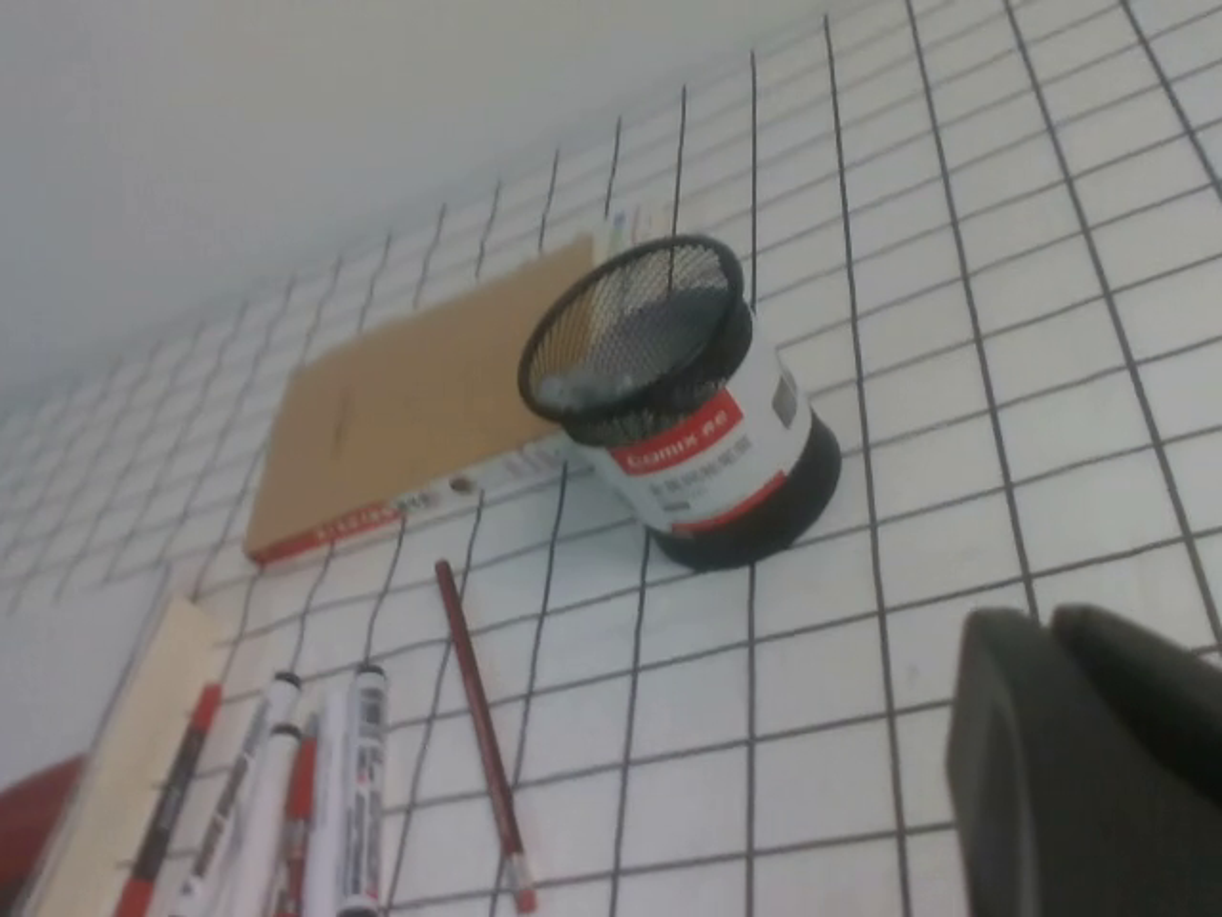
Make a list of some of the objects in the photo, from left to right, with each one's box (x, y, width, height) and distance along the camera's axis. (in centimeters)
- red pencil: [113, 684, 108, 233], 54.9 cm
- whiteboard marker: [170, 672, 130, 245], 46.2 cm
- whiteboard marker: [225, 722, 77, 195], 45.4 cm
- brown cardboard box: [244, 237, 350, 327], 60.2 cm
- red pencil: [275, 716, 42, 201], 47.3 cm
- whiteboard marker: [304, 686, 44, 231], 43.6 cm
- whiteboard marker: [338, 663, 50, 254], 48.6 cm
- red pencil: [435, 560, 102, 353], 42.8 cm
- black mesh pen holder: [517, 235, 323, 334], 42.4 cm

